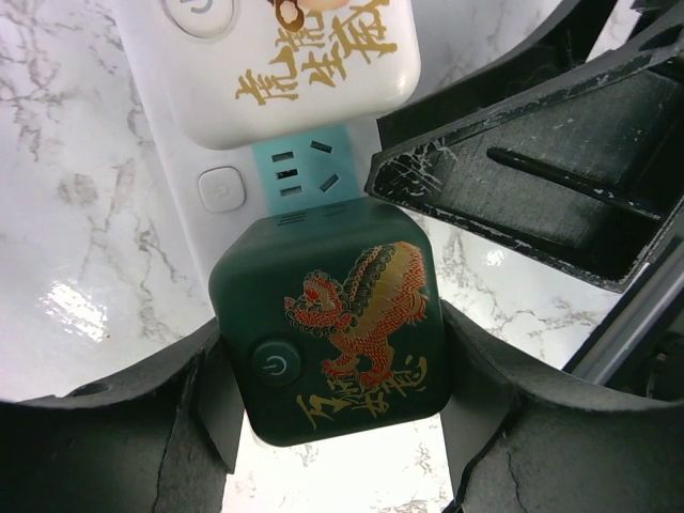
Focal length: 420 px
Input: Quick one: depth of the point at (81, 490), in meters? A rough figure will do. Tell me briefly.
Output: The depth of the point at (81, 490) is 0.06 meters.
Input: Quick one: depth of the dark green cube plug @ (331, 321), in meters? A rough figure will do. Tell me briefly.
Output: The depth of the dark green cube plug @ (331, 321) is 0.10 meters.
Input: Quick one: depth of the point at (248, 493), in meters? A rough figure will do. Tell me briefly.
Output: The depth of the point at (248, 493) is 0.21 meters.
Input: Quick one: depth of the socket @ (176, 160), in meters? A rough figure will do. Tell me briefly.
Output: The depth of the socket @ (176, 160) is 0.16 meters.
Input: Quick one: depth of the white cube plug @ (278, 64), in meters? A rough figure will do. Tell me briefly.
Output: The depth of the white cube plug @ (278, 64) is 0.10 meters.
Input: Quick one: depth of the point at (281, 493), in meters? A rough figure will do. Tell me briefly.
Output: The depth of the point at (281, 493) is 0.22 meters.
